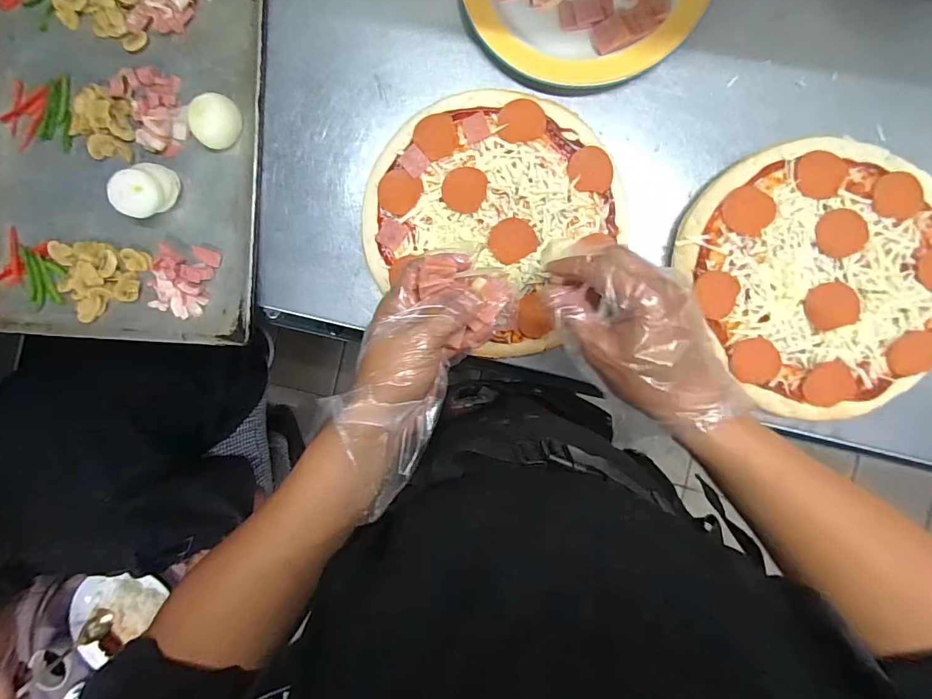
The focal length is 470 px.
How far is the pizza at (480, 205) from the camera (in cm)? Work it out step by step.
Endpoints: (518, 92), (384, 292)
Physical size: about 24.0 cm
Size in pixels = sqrt((518 - 384)^2 + (292 - 92)^2) = 241 px
Depth = focal length * physical size / size in pixels = 470 * 24.0 / 241 = 46.8 cm
